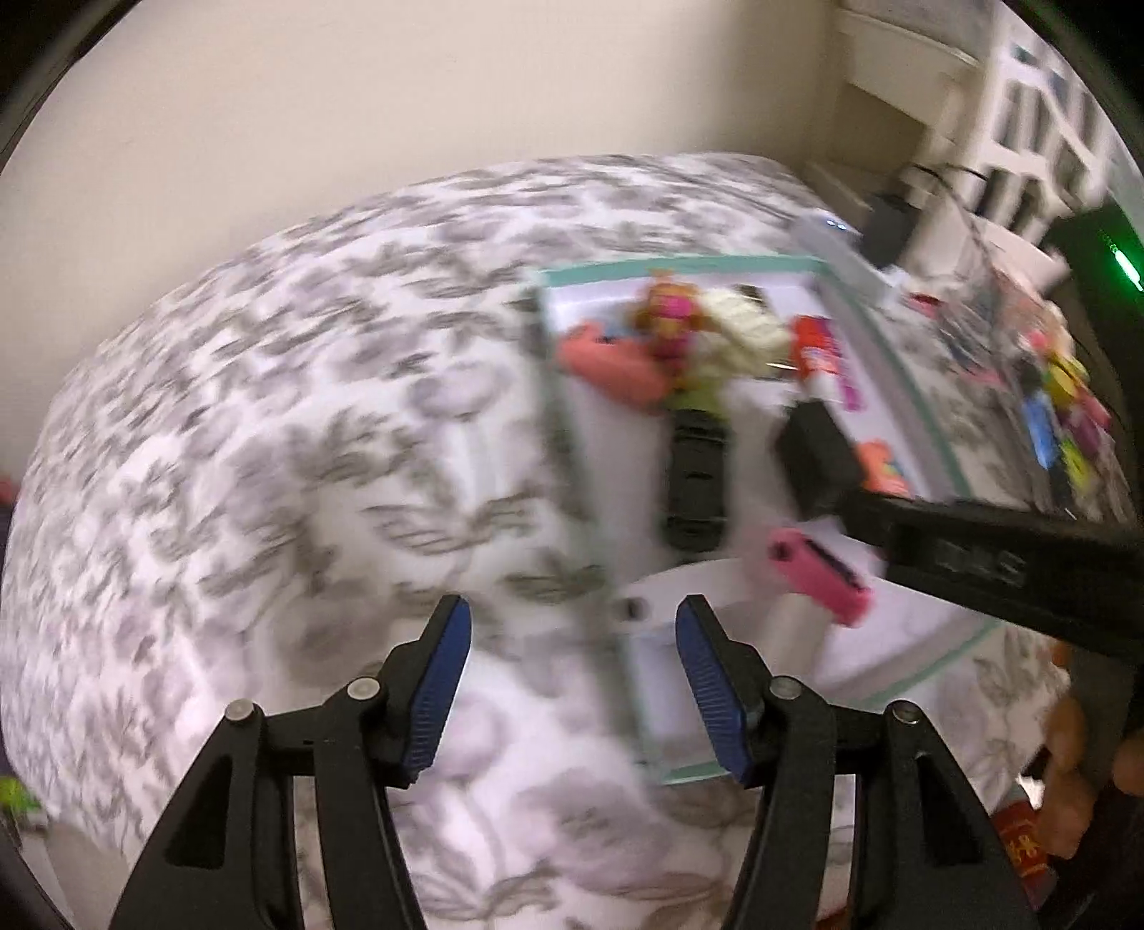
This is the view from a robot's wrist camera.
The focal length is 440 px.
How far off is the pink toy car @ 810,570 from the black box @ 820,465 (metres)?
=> 0.055
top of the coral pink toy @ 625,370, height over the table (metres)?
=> 0.023
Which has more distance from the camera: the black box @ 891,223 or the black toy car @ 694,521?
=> black box
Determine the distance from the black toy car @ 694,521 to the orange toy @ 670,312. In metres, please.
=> 0.109
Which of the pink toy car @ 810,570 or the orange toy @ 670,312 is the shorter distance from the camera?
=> pink toy car
